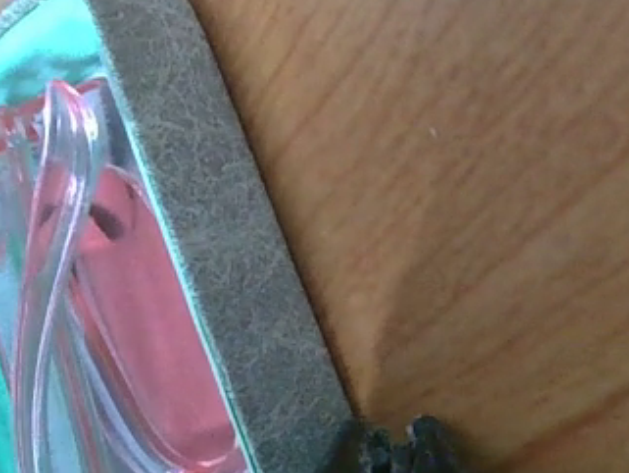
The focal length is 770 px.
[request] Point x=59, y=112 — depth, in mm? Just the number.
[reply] 110
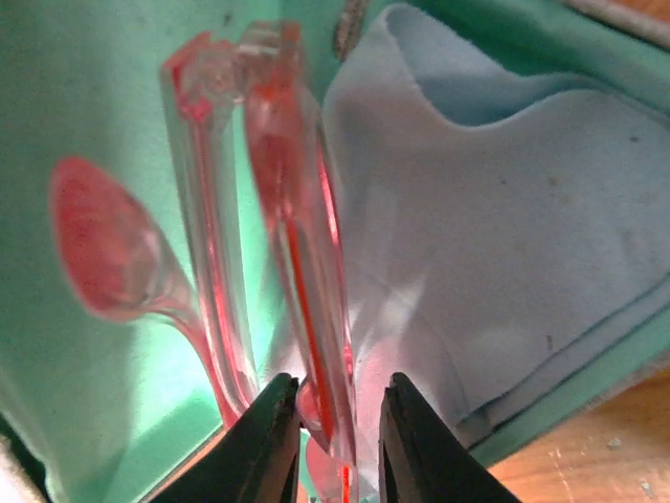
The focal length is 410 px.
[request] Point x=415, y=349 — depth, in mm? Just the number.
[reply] 91
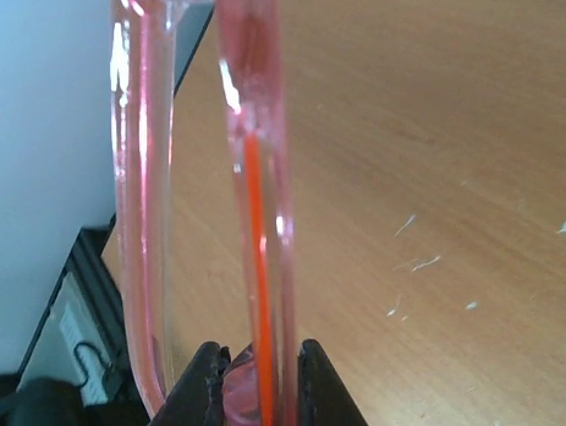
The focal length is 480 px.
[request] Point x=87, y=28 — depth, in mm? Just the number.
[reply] 524
